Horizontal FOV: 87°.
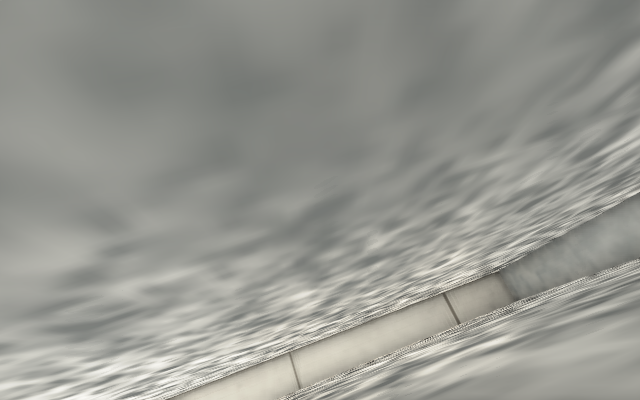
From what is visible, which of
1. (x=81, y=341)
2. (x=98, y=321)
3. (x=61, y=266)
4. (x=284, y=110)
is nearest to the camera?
(x=284, y=110)

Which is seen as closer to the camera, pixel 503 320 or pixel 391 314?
pixel 503 320

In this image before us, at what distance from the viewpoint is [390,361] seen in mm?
503

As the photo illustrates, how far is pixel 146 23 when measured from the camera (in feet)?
0.241

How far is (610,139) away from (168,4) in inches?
12.89

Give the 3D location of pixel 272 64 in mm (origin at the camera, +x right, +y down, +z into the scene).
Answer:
(-13, -38, 94)

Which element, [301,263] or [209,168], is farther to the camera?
[301,263]

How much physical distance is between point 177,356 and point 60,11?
44.9 cm

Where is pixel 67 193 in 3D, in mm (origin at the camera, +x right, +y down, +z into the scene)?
(-82, -2, 110)

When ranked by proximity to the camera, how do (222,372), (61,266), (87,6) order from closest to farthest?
(87,6)
(61,266)
(222,372)

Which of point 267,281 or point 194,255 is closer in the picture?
point 194,255

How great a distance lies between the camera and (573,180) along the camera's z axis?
0.345m

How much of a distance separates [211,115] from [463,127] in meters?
0.121

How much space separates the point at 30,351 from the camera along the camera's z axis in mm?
225

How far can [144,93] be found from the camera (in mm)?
88

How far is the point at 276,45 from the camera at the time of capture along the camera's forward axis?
0.089 m

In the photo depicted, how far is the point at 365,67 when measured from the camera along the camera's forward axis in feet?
0.352

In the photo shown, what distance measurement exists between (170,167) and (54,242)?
2.36 inches

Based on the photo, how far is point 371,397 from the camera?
200 mm

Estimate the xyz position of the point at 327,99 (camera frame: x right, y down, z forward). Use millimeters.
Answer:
(3, -34, 114)

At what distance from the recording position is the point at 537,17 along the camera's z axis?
0.378 feet

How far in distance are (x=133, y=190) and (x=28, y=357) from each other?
0.693 feet
